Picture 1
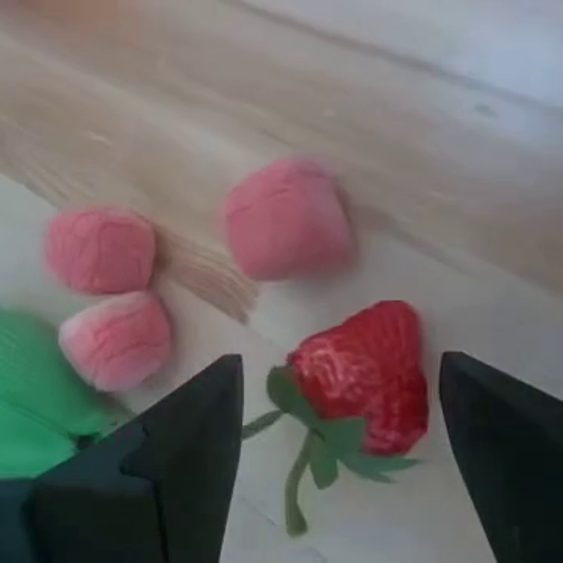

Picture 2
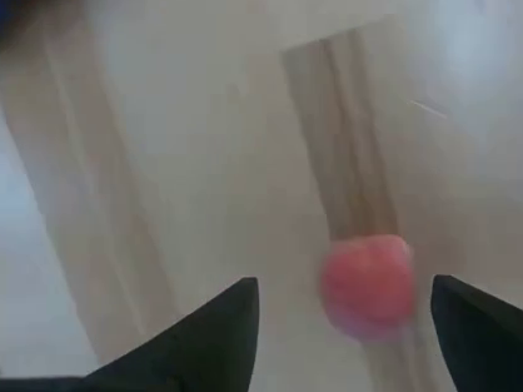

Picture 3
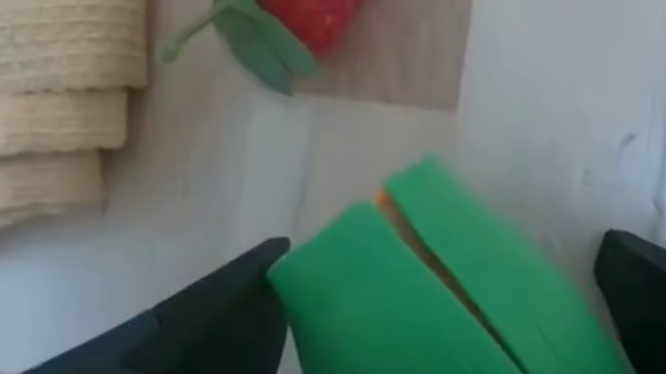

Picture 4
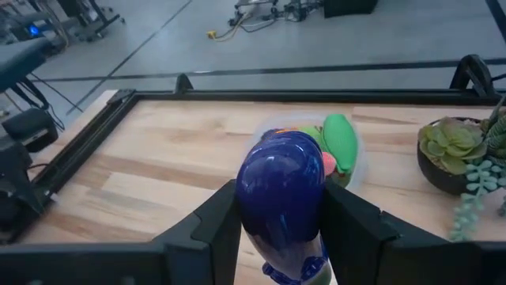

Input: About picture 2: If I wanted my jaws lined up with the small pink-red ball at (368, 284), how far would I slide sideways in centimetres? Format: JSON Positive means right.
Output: {"right_cm": 0.7}
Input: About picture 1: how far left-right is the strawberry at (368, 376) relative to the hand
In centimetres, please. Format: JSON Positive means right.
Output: {"right_cm": 0.4}
